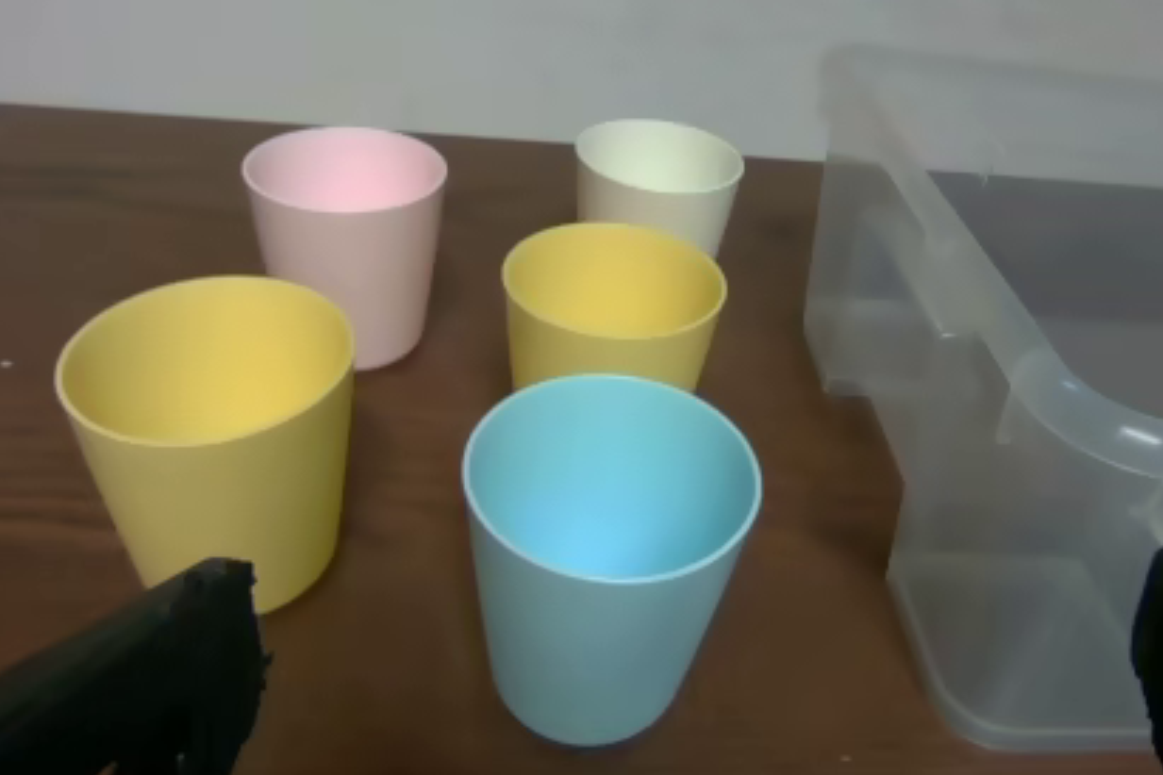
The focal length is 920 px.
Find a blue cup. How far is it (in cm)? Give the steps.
Location: (612, 473)
Opposite edges: (598, 373), (644, 726)
Size in pixels = sqrt((644 - 598)**2 + (726 - 373)**2) = 356 px
Physical size ~ 9.7 cm
Distance from the camera = focal length * physical size / size in pixels = 920 * 9.7 / 356 = 25.1 cm
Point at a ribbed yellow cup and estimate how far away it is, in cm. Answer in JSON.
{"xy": [205, 374], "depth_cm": 29.1}
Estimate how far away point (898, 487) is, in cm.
36.8
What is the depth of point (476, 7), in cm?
55.7
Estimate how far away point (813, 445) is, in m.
0.384
